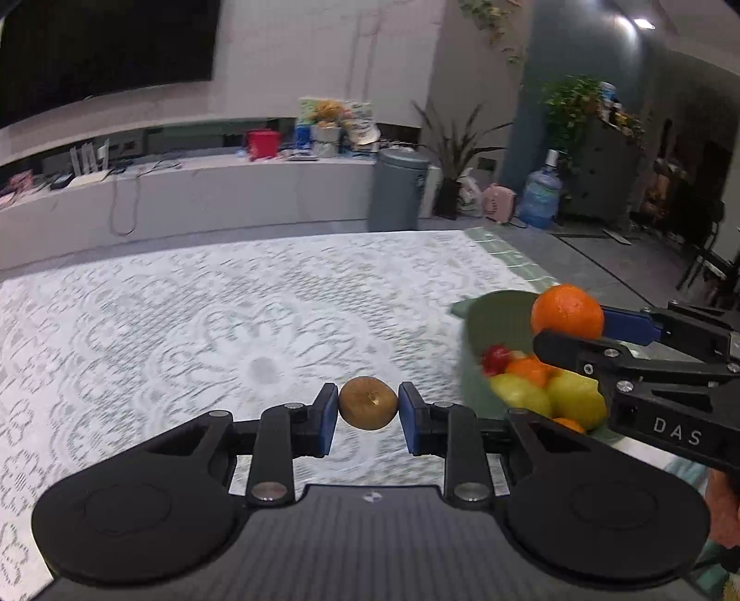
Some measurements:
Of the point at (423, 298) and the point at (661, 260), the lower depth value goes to the point at (423, 298).
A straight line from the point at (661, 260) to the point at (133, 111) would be 4306 millimetres long.
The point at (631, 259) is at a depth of 2253 millimetres.
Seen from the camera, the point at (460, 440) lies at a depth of 82 millimetres.
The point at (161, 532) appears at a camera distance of 42 millimetres.
